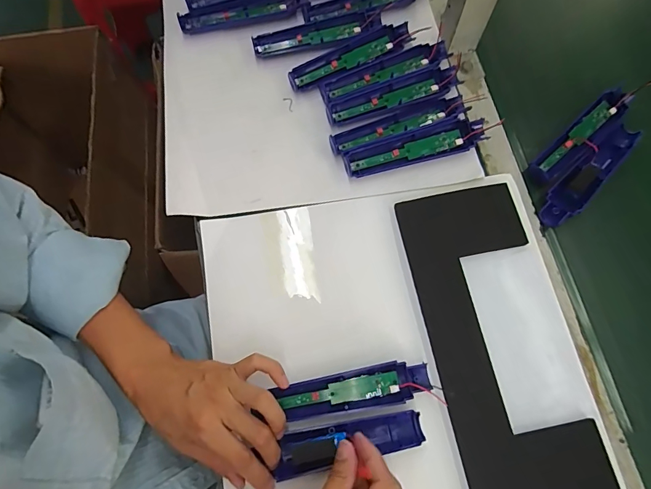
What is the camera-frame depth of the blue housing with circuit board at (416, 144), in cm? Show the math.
Edges: (344, 164), (489, 127)
Real size across the line of sight: about 17.7 cm
Size in the image = sqrt((489 - 344)^2 + (164 - 127)^2) = 150 px
Focal length: about 390 px
Distance = focal length * real size / size in the image = 390 * 17.7 / 150 = 46.0 cm
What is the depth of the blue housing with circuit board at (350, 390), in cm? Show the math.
Edges: (282, 408), (427, 374)
Real size across the line of sight: about 14.5 cm
Size in the image = sqrt((427 - 282)^2 + (408 - 374)^2) = 149 px
Distance = focal length * real size / size in the image = 390 * 14.5 / 149 = 38.0 cm
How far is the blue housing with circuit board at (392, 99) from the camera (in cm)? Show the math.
Edges: (328, 118), (456, 75)
Real size across the line of sight: about 16.6 cm
Size in the image = sqrt((456 - 328)^2 + (118 - 75)^2) = 135 px
Distance = focal length * real size / size in the image = 390 * 16.6 / 135 = 48.0 cm
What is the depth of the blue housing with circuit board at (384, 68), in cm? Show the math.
Edges: (319, 92), (445, 48)
Real size across the line of sight: about 16.9 cm
Size in the image = sqrt((445 - 319)^2 + (92 - 48)^2) = 133 px
Distance = focal length * real size / size in the image = 390 * 16.9 / 133 = 49.6 cm
